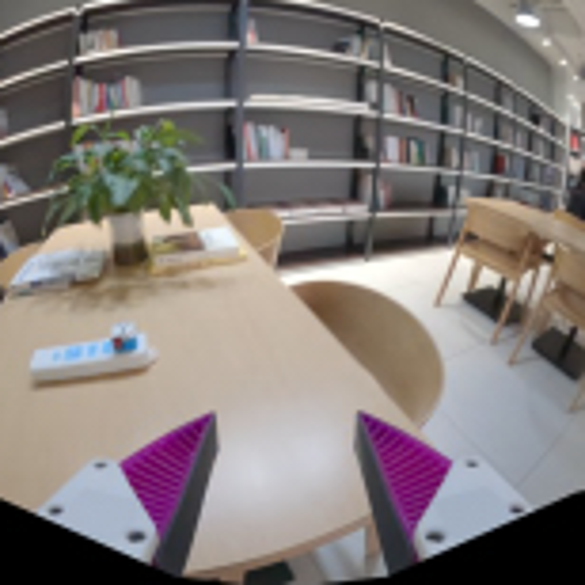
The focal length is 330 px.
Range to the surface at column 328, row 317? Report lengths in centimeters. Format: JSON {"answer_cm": 76}
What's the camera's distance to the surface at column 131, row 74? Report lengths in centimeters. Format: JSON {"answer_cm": 164}
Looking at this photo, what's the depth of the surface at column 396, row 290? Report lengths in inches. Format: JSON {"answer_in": 89}
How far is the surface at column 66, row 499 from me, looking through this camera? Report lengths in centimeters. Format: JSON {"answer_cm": 7}
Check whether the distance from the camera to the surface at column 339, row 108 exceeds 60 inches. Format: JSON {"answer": true}
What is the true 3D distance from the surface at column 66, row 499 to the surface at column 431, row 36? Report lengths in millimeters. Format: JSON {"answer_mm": 3450}
